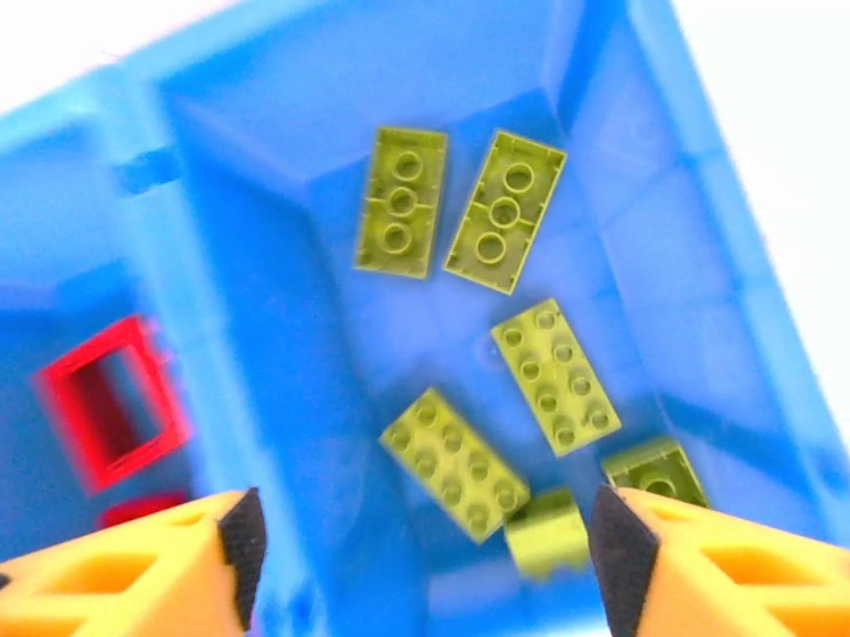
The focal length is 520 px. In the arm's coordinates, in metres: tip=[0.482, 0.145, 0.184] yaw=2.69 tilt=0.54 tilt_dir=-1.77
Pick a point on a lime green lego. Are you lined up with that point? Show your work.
Lime green lego: pixel (432, 441)
Spot straight below the gripper: (475, 415)
Offset right in the picture ≈ -0.018 m
Offset up in the picture ≈ -0.010 m
Picture right, in the arm's axes = (cos(yaw), sin(yaw)) = (cos(2.69), sin(2.69)) = (-0.900, 0.436)
Picture up, in the arm's axes = (-sin(yaw), cos(yaw)) = (-0.436, -0.900)
Move = offset right · picture right + offset up · picture up = -0.018 · (-0.900, 0.436) + (-0.010) · (-0.436, -0.900) = (0.021, 0.001) m
New position = tip + move = (0.482, 0.145) + (0.021, 0.001) = (0.503, 0.146) m
Distance to move = √(0.021² + 0.001²) = 0.021 m
Lined up (within 0.02 m)? 0.021 ≥ 0.02, so no
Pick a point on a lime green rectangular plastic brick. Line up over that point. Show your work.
Lime green rectangular plastic brick: pixel (521, 171)
Spot straight below the gripper: (475, 415)
Offset right in the picture ≈ 0.023 m
Offset up in the picture ≈ 0.107 m
Picture right, in the arm's axes = (cos(yaw), sin(yaw)) = (cos(2.69), sin(2.69)) = (-0.900, 0.436)
Picture up, in the arm's axes = (-sin(yaw), cos(yaw)) = (-0.436, -0.900)
Move = offset right · picture right + offset up · picture up = 0.023 · (-0.900, 0.436) + 0.107 · (-0.436, -0.900) = (-0.067, -0.086) m
New position = tip + move = (0.482, 0.145) + (-0.067, -0.086) = (0.415, 0.059) m
Distance to move = √((-0.067)² + (-0.086)²) = 0.109 m
Lined up before the move (within 0.02 m)? 0.109 ≥ 0.02, so no
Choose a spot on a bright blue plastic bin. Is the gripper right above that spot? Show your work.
Bright blue plastic bin: pixel (181, 186)
Spot straight below the gripper: (475, 415)
Offset right in the picture ≈ -0.079 m
Offset up in the picture ≈ 0.078 m
Picture right, in the arm's axes = (cos(yaw), sin(yaw)) = (cos(2.69), sin(2.69)) = (-0.900, 0.436)
Picture up, in the arm's axes = (-sin(yaw), cos(yaw)) = (-0.436, -0.900)
Move = offset right · picture right + offset up · picture up = -0.079 · (-0.900, 0.436) + 0.078 · (-0.436, -0.900) = (0.037, -0.105) m
New position = tip + move = (0.482, 0.145) + (0.037, -0.105) = (0.519, 0.040) m
Distance to move = √(0.037² + (-0.105)²) = 0.111 m
Lined up (within 0.02 m)? 0.111 ≥ 0.02, so no
